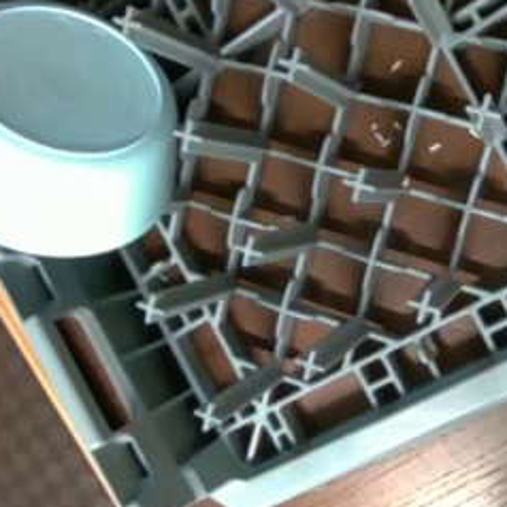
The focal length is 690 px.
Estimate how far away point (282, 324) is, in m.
0.361
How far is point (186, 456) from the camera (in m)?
0.357
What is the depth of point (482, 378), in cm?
33.1
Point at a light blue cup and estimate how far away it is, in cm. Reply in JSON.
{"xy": [41, 118], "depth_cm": 27.5}
